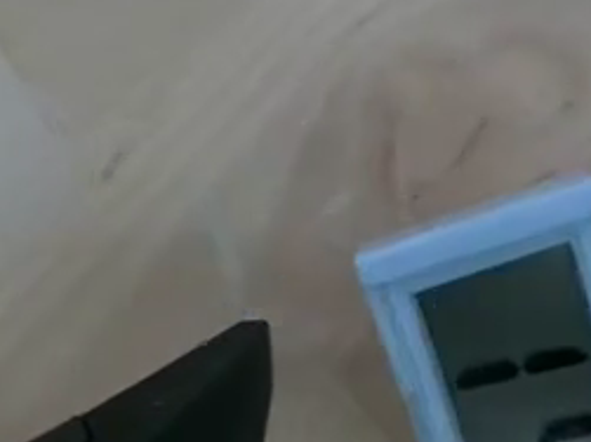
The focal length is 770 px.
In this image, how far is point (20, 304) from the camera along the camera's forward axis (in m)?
0.124

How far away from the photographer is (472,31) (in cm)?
10.7

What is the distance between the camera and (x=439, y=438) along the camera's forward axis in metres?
0.107

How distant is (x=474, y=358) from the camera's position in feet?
0.347

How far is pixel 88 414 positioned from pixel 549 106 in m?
0.073

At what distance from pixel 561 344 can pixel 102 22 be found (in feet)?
0.265

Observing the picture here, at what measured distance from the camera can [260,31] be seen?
11.2cm

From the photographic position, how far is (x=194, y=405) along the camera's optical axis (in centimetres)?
8.0

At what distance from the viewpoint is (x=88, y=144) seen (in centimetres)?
11.9

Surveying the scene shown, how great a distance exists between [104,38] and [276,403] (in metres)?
0.060

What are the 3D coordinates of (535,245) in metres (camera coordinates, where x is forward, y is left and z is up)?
(0.100, -0.032, -0.003)

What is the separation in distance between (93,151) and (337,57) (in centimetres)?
3.9

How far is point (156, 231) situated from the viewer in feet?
0.389

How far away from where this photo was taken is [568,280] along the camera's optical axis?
101 millimetres

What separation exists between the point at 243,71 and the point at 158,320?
40 millimetres

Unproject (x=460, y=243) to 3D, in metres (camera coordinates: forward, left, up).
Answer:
(0.102, -0.023, -0.003)

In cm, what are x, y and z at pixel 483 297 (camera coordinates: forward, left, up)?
(10.4, -2.6, -1.1)

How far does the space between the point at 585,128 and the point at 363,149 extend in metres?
0.032
